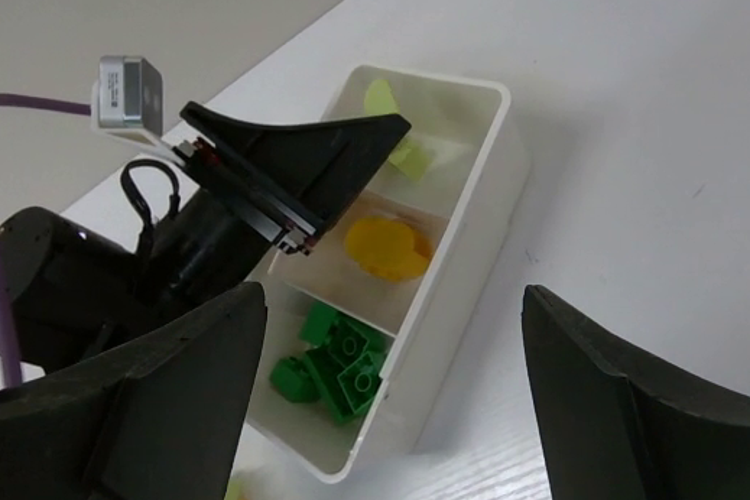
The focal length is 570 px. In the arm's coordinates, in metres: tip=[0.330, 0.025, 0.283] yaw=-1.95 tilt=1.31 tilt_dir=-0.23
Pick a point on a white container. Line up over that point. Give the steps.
White container: pixel (468, 190)
Going straight down, the gripper lands at: (603, 396)
Offset right in the image ≈ -0.048 m
Offset up in the image ≈ 0.117 m
Image right, in the arm's axes = (cos(yaw), sin(yaw)) = (cos(-1.95), sin(-1.95)) = (-0.370, -0.929)
Image up, in the arm's axes = (-sin(yaw), cos(yaw)) = (0.929, -0.370)
Move = offset right × image right + offset up × image up = -0.048 × (-0.370, -0.929) + 0.117 × (0.929, -0.370) = (0.126, 0.001) m
Goal = tip + move = (0.330, 0.025) + (0.126, 0.001) = (0.456, 0.026) m
Distance to move = √(0.126² + 0.001²) = 0.126 m
Lined up before moving (within 0.02 m)? 0.126 ≥ 0.02, so no
